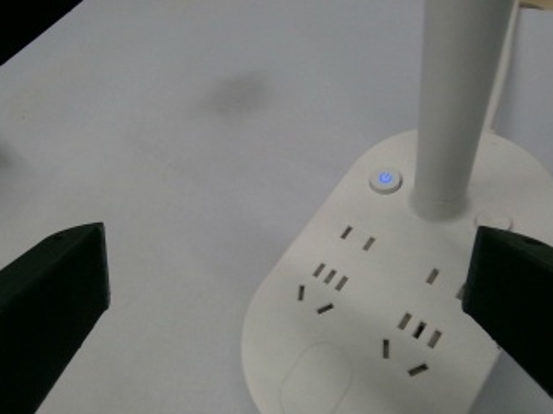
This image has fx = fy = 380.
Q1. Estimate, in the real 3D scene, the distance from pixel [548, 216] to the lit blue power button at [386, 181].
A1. Best guess: 70 mm.

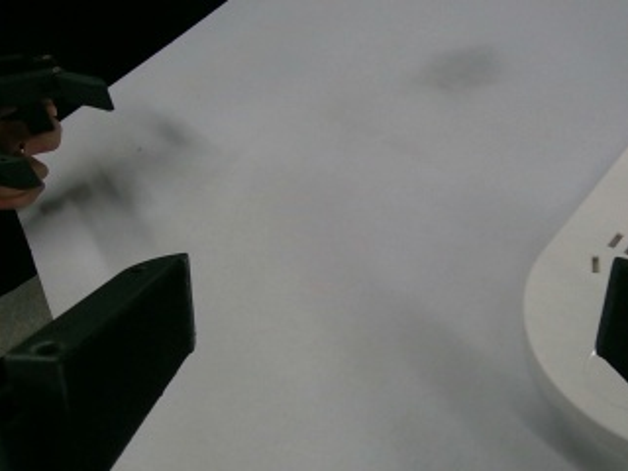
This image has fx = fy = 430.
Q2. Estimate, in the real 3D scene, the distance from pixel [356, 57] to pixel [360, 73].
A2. Best guess: 26 mm.

